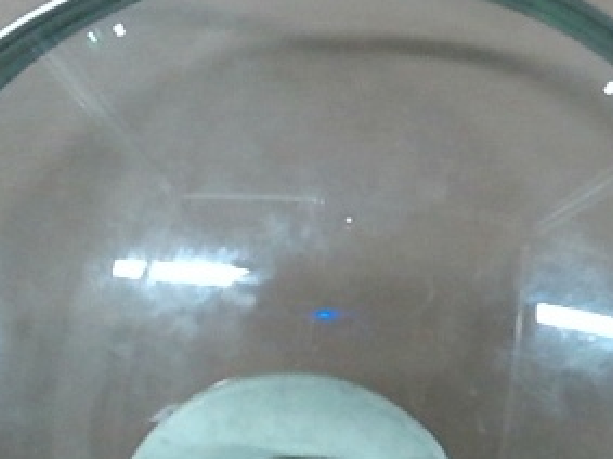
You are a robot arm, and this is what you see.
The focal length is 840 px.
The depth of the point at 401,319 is 251 millimeters.
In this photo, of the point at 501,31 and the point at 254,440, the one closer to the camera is the point at 254,440.
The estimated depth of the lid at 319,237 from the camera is 251 millimeters.
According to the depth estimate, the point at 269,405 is 159 millimeters from the camera.
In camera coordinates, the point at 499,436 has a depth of 246 millimeters.
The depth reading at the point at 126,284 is 254 millimeters.
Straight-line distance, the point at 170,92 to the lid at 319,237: 61 millimeters.
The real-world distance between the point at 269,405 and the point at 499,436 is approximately 112 millimeters.
